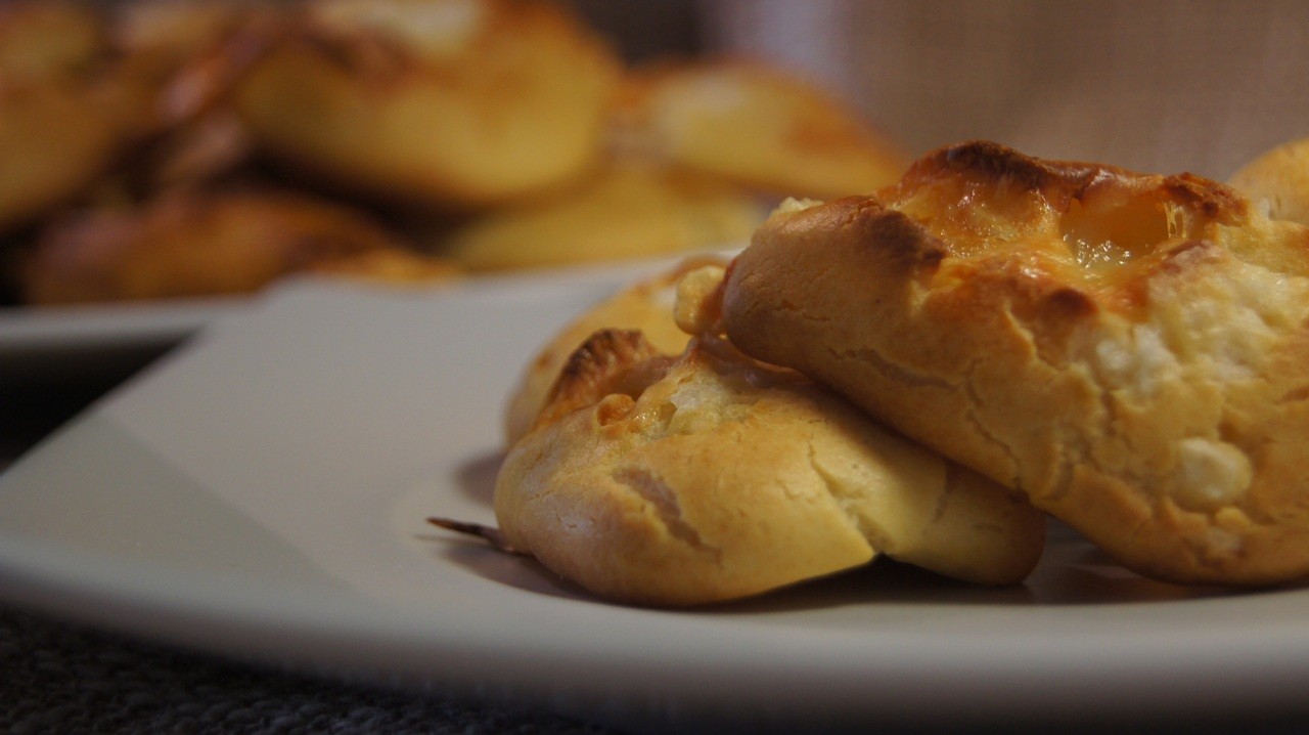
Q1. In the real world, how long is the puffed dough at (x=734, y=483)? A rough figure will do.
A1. around 8 centimetres

